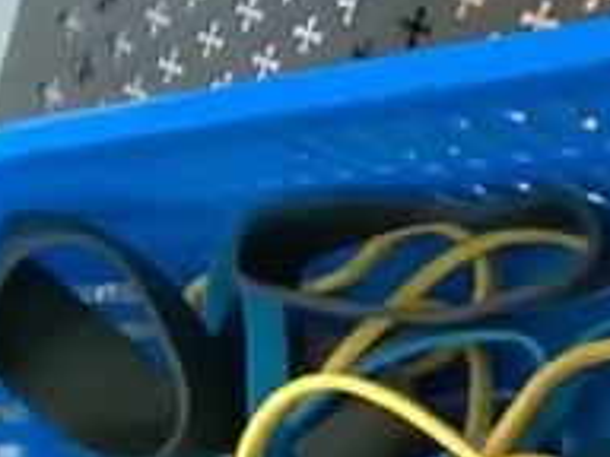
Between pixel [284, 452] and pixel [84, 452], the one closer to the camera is pixel [284, 452].
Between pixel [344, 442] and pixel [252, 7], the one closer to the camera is pixel [344, 442].
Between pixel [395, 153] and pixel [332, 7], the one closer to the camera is pixel [395, 153].
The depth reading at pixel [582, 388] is 15.4 centimeters.
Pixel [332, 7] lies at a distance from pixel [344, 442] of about 8.1 centimeters.
